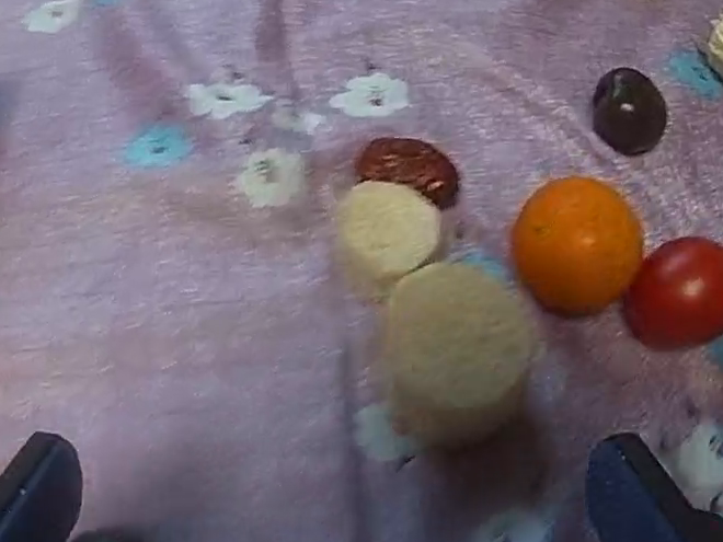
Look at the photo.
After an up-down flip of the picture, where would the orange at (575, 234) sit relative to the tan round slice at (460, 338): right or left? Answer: right
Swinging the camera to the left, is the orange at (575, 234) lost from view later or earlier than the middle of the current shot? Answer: earlier
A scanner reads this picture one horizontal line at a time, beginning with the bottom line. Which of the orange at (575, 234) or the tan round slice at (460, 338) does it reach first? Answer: the tan round slice
